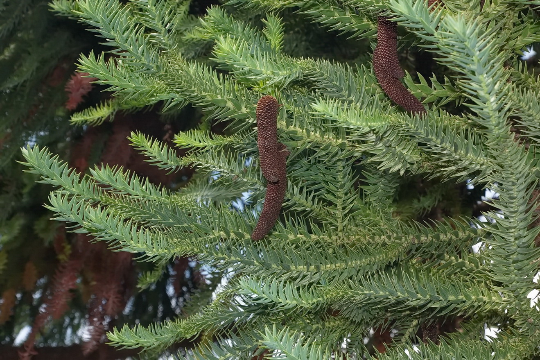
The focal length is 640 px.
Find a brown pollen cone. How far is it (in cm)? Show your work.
Pixel: (270, 164)
Endpoints: (265, 236), (269, 95)
Apparent span = sqrt((269 - 265)^2 + (236 - 95)^2) = 141 px
Real span ≈ 12.3 cm
Distance from the camera = focal length * real span / apparent span = 640 * 12.3 / 141 = 55.8 cm
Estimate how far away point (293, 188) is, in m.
0.65
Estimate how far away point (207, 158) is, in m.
0.65
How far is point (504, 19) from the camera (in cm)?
56.3
